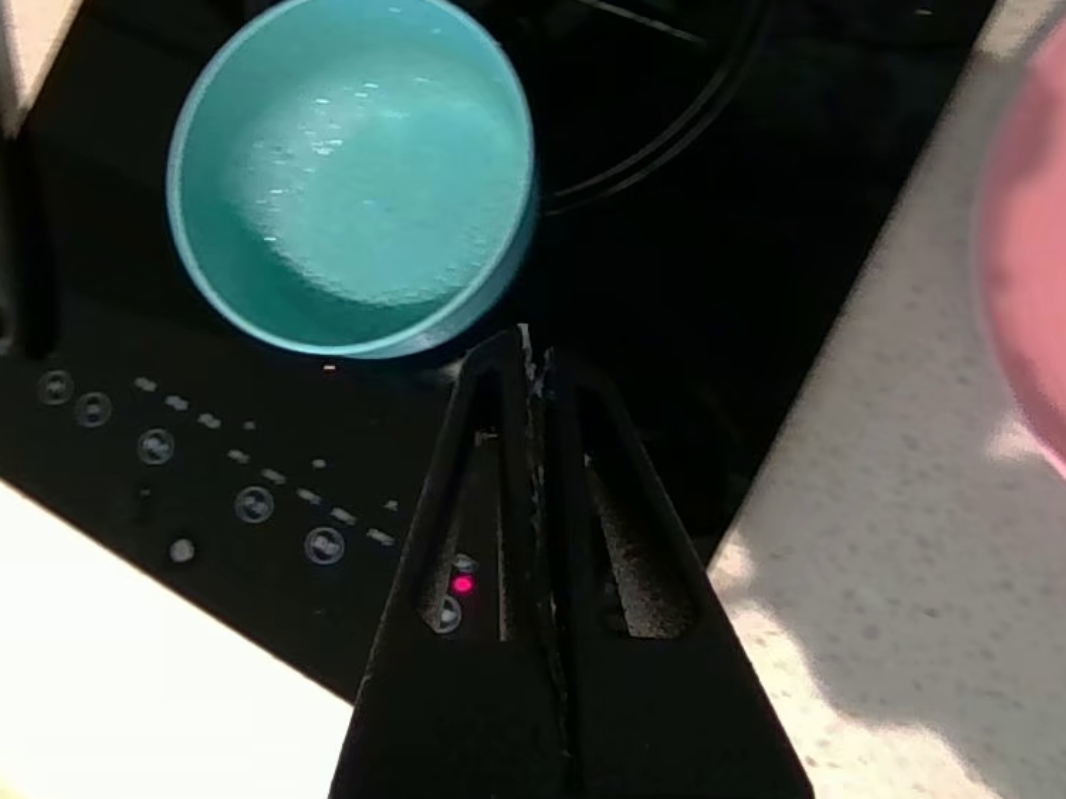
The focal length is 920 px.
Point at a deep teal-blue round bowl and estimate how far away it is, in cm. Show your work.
Pixel: (349, 190)
Edge pixels: (167, 186), (534, 157)
Size in pixels = sqrt((534 - 167)^2 + (186 - 157)^2) = 368 px
Physical size ≈ 11.7 cm
Distance = focal length * physical size / size in pixels = 920 * 11.7 / 368 = 29.2 cm
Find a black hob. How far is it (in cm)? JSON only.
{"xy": [734, 20], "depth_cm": 29.6}
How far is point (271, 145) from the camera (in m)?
0.315
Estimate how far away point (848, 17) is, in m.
0.288
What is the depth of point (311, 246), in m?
0.319
